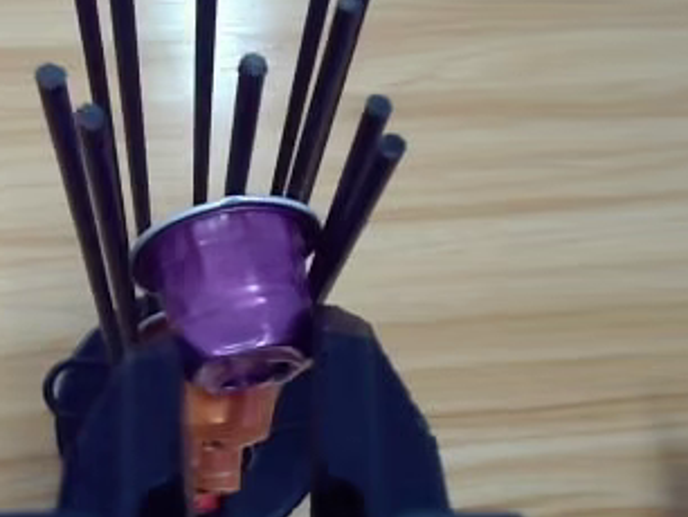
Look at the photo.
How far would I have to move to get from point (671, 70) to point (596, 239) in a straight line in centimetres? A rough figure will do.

Approximately 13cm.

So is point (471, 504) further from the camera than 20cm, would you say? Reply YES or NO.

YES.

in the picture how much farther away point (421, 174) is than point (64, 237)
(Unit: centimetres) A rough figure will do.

Approximately 6cm.

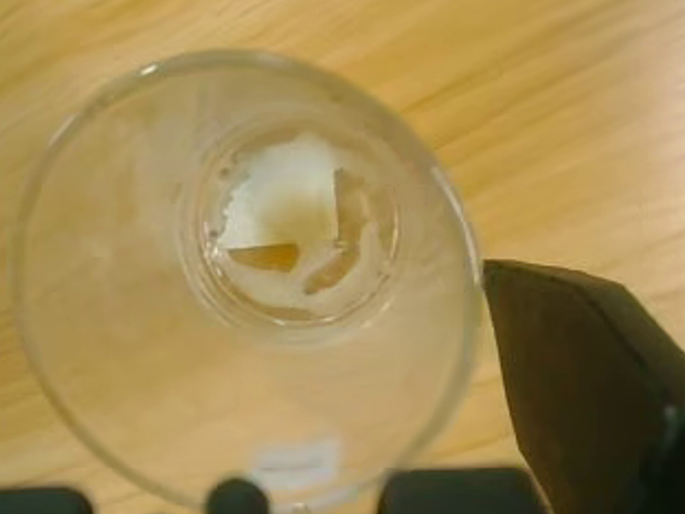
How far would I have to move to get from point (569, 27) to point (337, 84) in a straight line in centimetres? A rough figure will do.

Approximately 5cm.

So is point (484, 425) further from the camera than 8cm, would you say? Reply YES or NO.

YES.

